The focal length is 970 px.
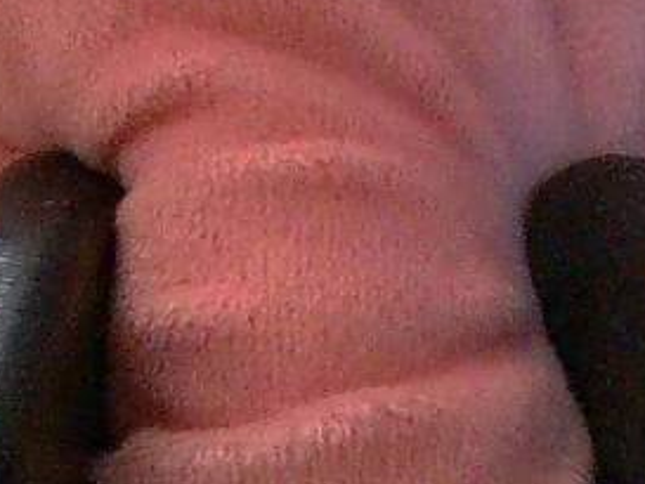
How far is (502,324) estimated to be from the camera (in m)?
0.081

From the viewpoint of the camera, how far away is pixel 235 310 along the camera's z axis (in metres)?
0.073

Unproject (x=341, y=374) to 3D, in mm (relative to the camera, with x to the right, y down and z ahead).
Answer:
(1, 10, 72)

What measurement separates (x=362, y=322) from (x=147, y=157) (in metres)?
0.023

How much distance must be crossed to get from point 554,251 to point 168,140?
0.120 ft

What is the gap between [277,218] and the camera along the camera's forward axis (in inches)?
2.93

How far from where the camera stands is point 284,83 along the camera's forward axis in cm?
7.9

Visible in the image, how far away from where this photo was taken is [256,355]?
0.072 m

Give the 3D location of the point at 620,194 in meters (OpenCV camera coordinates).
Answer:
(0.026, -0.004, 0.087)

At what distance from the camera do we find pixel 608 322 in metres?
0.080

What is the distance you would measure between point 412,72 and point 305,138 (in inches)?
0.48

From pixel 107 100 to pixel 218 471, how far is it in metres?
0.033

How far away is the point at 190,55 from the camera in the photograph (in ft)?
0.259

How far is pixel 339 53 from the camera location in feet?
0.265

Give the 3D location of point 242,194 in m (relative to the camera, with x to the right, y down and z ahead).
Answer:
(-0.006, -0.004, 0.075)

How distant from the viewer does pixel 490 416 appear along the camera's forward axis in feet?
0.243
